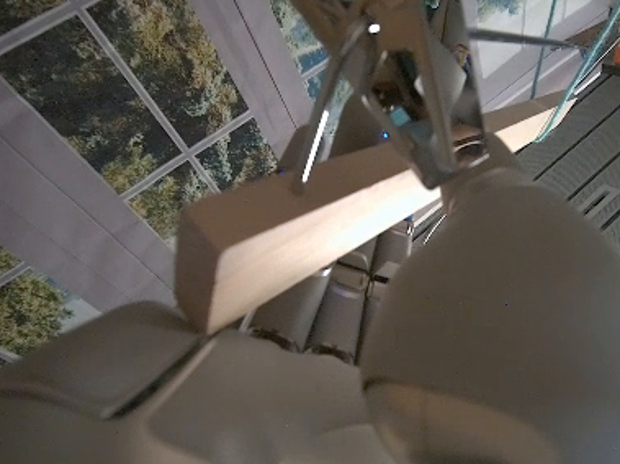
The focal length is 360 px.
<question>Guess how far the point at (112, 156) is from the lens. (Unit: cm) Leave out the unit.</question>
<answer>59.2</answer>
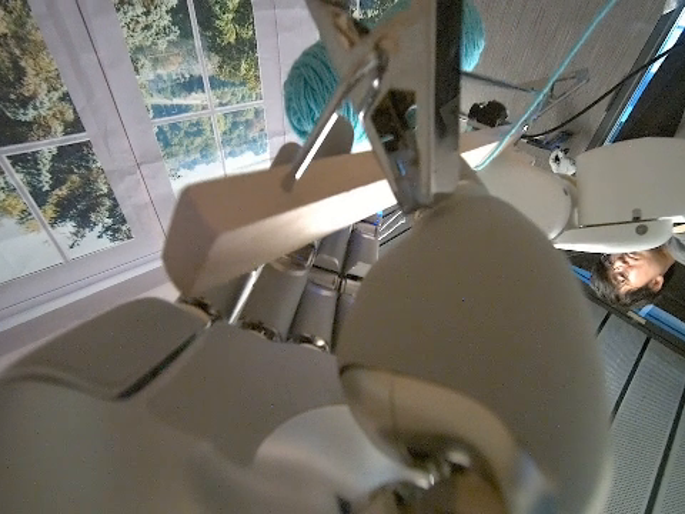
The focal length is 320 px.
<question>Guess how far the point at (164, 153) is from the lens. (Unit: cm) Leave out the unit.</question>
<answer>64.4</answer>
